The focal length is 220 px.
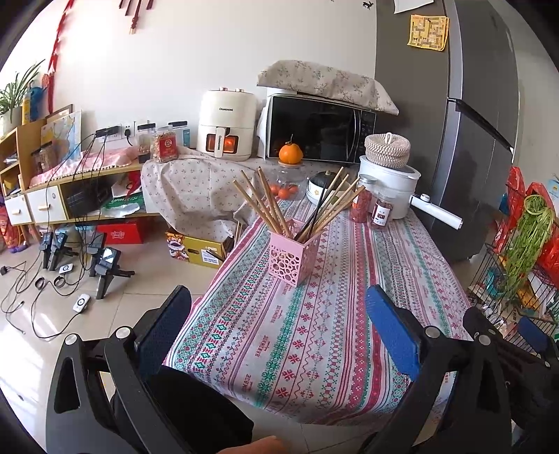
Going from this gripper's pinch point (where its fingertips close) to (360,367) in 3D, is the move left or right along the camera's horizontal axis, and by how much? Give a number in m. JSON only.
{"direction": "right", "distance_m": 0.118}

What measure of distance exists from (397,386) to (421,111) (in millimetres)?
981

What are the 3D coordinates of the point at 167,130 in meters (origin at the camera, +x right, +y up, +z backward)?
(-0.455, 0.399, -0.729)

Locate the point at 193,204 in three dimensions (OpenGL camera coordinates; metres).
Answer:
(-0.346, 0.097, -0.815)

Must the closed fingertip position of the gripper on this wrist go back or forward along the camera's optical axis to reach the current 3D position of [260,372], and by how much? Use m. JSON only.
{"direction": "forward", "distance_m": 0.112}

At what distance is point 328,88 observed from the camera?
676mm

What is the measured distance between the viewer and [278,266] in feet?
1.352

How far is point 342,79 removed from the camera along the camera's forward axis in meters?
0.661

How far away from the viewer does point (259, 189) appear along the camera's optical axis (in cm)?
85.4

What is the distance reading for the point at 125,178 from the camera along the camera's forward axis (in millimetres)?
880

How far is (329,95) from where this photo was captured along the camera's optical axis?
69.7cm

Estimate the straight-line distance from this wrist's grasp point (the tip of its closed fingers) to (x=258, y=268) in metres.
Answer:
0.324

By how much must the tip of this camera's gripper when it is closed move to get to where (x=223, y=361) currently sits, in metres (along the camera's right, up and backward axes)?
(-0.077, -0.149, -0.120)

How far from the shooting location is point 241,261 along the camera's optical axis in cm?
45.7

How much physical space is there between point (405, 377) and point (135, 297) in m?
0.882

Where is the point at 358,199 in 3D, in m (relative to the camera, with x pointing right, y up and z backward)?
(0.247, 0.088, -0.637)

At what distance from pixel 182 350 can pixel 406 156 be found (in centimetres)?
78.2

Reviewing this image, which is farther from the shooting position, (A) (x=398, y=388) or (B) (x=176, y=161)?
(B) (x=176, y=161)

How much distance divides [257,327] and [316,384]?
12.9 centimetres

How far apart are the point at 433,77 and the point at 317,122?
581 millimetres

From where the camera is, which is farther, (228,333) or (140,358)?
(228,333)

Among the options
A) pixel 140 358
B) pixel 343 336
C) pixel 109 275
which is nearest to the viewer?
pixel 140 358

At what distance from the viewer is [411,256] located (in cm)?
52.1

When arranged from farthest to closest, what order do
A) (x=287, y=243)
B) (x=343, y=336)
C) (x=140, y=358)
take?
(x=287, y=243), (x=343, y=336), (x=140, y=358)

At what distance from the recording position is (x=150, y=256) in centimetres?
89.3

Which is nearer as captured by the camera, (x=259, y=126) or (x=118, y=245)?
(x=259, y=126)

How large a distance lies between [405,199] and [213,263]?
30.64 inches
